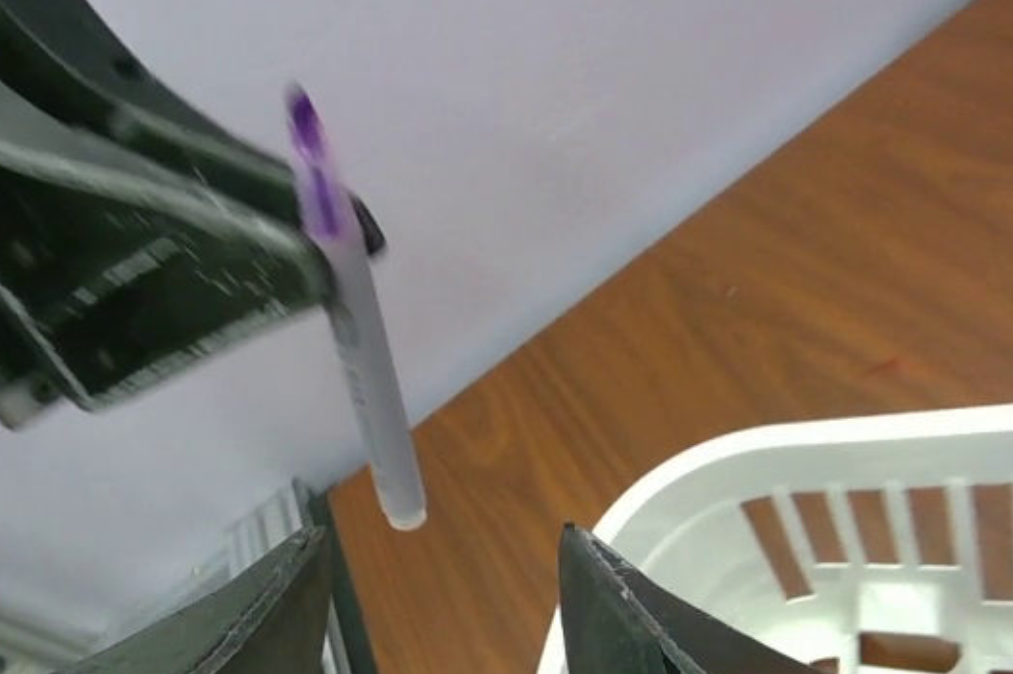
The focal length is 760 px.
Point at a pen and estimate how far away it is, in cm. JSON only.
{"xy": [327, 217], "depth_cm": 13.9}
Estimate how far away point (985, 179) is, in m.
0.502
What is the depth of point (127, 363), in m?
0.180
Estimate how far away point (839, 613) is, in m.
0.387
